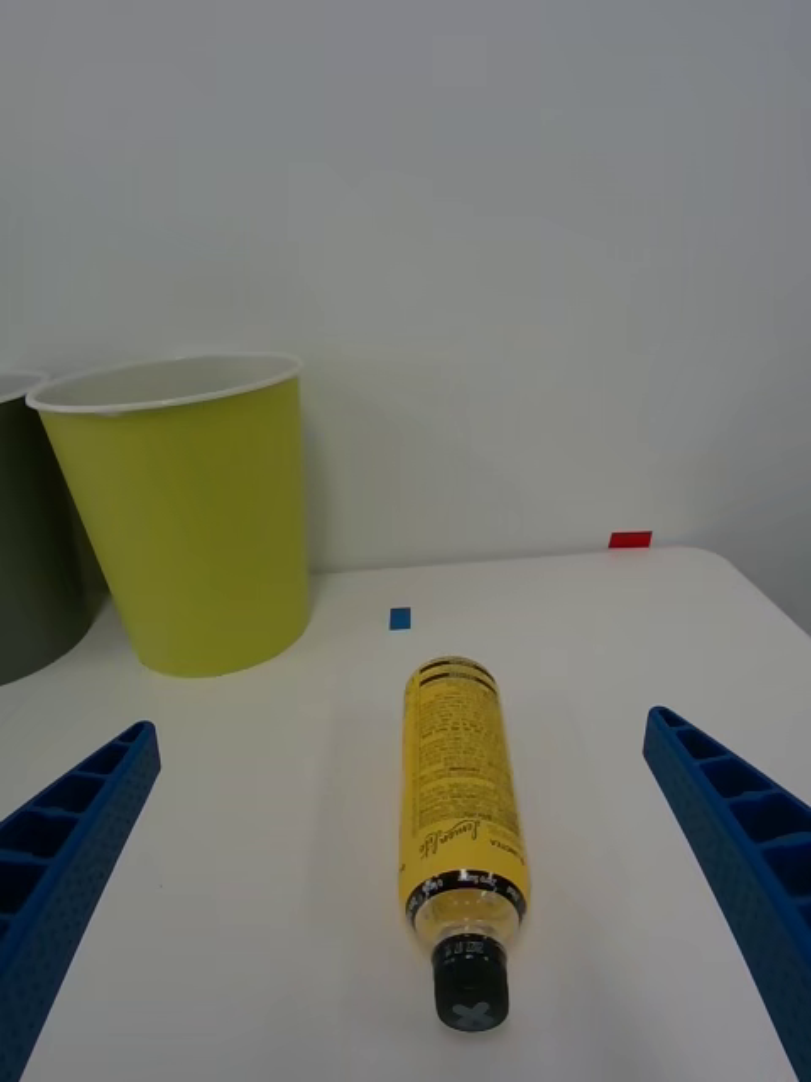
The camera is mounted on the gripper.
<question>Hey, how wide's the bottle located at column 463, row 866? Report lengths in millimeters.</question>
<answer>Somewhere near 58 mm.</answer>
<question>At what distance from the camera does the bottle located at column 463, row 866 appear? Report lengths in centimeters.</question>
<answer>It's about 29.4 cm away.</answer>
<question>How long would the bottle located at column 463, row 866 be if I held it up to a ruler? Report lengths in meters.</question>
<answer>Around 0.204 m, longest side.</answer>
